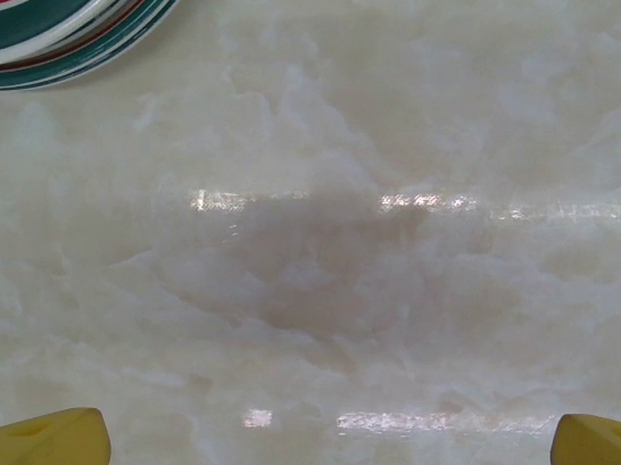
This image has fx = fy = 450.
In which direction and by how much should the end effector translate sideways to align with the round plate at [7, 76]?
A. 0.115 m right
B. 0.115 m left
B. 0.115 m left
In gripper-forward terms, how far away is the round plate at [7, 76] from the tips?
A. 0.101 m
B. 0.046 m
A. 0.101 m
In the end effector frame, what up/down move lines me up with the round plate at [7, 76]?
A. 0.065 m down
B. 0.065 m up
B. 0.065 m up
